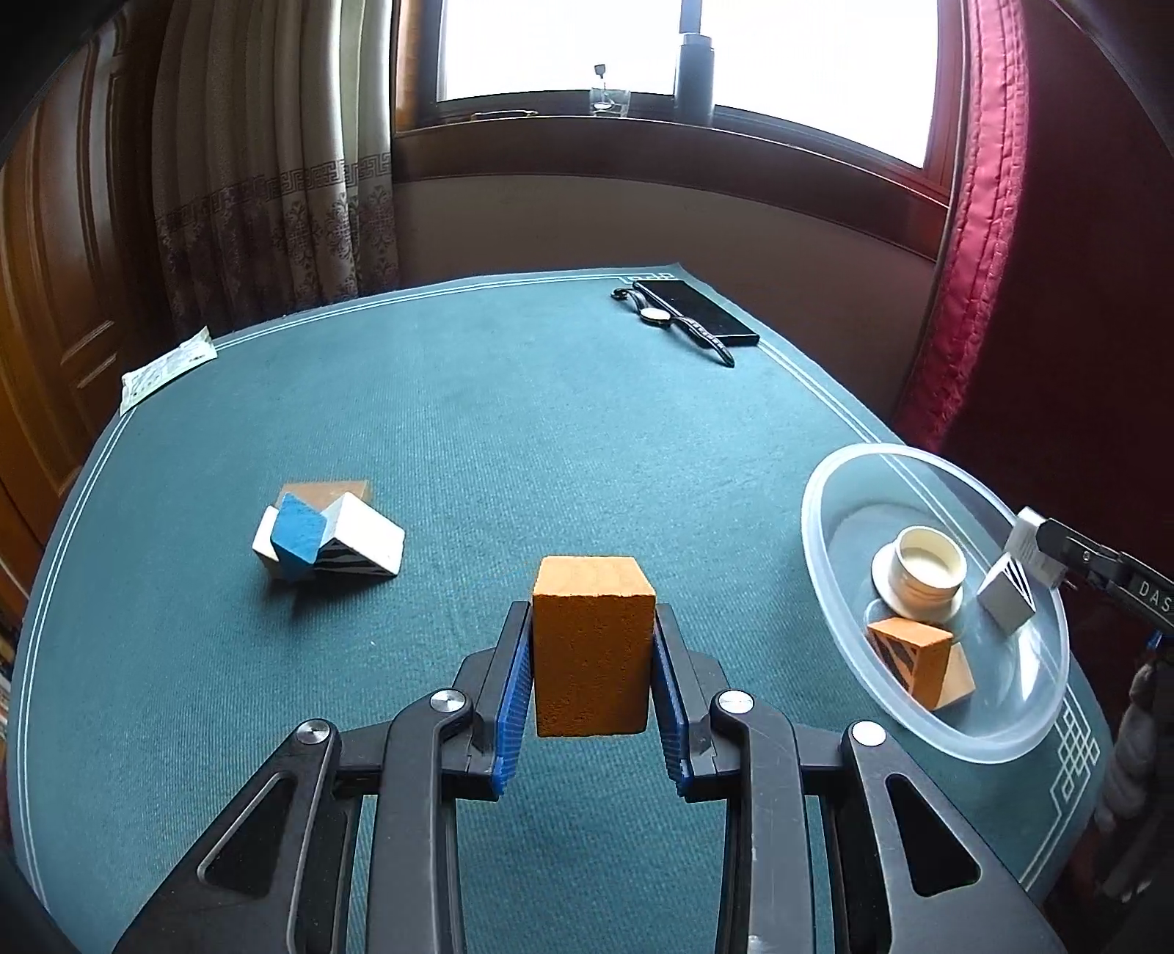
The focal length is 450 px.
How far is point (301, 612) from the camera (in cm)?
19.1
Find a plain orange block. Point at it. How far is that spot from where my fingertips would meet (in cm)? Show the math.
Where the fingertips would meet: at (586, 615), depth: about 13.1 cm
Plain orange block: at (593, 604), depth: about 10.3 cm
Forward = object depth - fingertip depth = 10.3 - 13.1 = -2.8 cm
Right of the fingertips: about 0.2 cm
Down from the fingertips: about -1.0 cm
Distance = sqrt(forward^2 + right^2 + down^2) = sqrt((-2.8)^2 + 0.2^2 + (-1.0)^2) = 3.0 cm
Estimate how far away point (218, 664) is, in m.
0.16
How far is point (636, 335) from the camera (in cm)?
41.6
